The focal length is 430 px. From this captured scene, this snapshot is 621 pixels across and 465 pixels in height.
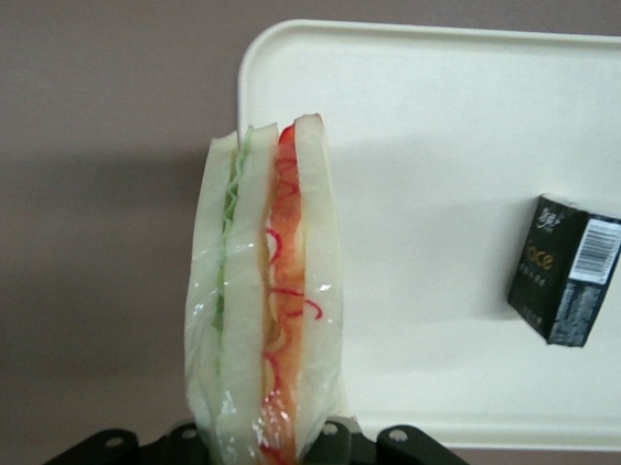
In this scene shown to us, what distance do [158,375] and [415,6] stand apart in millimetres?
289

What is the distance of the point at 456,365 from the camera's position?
291mm

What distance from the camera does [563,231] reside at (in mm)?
229

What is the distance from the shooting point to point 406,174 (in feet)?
0.856

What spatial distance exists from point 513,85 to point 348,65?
0.099m

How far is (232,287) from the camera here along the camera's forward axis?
117mm

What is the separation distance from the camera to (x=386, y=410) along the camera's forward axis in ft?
0.986

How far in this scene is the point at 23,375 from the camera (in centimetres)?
30.5

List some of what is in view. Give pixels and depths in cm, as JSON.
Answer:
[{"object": "sandwich", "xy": [264, 323], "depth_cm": 11.2}]

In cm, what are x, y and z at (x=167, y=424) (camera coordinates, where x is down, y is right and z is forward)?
(13.8, -10.3, 31.2)

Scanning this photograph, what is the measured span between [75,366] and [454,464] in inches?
11.24

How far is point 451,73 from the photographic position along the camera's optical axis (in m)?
0.246

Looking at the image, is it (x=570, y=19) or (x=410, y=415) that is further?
(x=410, y=415)

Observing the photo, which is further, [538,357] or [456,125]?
[538,357]

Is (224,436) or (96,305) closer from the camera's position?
(224,436)

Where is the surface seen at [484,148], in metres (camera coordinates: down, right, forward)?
(-0.052, 0.107, 0.256)

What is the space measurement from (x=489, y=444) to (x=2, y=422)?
1.141ft

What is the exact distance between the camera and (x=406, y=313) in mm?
283
